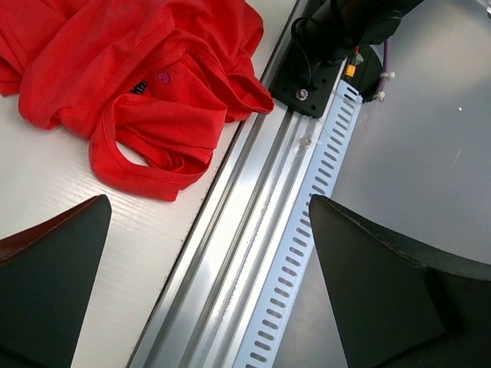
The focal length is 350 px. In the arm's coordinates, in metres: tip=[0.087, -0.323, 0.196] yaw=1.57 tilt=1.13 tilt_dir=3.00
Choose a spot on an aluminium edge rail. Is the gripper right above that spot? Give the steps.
Aluminium edge rail: at (272, 210)
Going straight down, the gripper lands at: (154, 224)
Offset right in the picture ≈ 0.123 m
Offset up in the picture ≈ 0.016 m
Picture right, in the arm's axes = (cos(yaw), sin(yaw)) = (cos(1.57), sin(1.57)) = (0.001, 1.000)
Picture up, in the arm's axes = (-sin(yaw), cos(yaw)) = (-1.000, 0.001)
Move = offset right × picture right + offset up × picture up = 0.123 × (0.001, 1.000) + 0.016 × (-1.000, 0.001) = (-0.016, 0.123) m
Target = tip + move = (0.087, -0.323) + (-0.016, 0.123) = (0.071, -0.200) m
Length of the move = √((-0.016)² + 0.123²) = 0.124 m
Lined up (within 0.02 m)? 0.124 ≥ 0.02, so no
